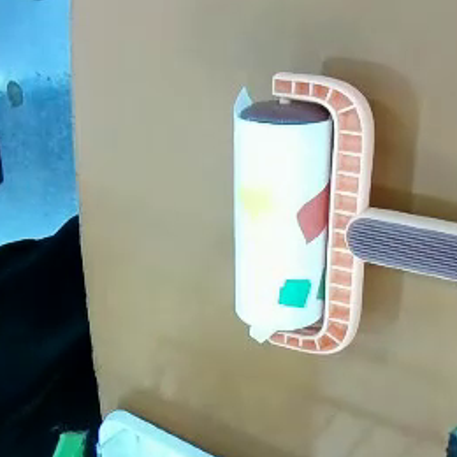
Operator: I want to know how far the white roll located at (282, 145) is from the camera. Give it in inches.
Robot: 10.3 in
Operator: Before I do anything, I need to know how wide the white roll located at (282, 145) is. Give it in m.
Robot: 0.042 m
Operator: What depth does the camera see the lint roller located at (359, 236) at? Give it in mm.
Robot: 282 mm
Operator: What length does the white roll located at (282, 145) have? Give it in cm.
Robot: 10.5 cm
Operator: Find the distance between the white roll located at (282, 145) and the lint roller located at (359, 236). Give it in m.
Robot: 0.054 m
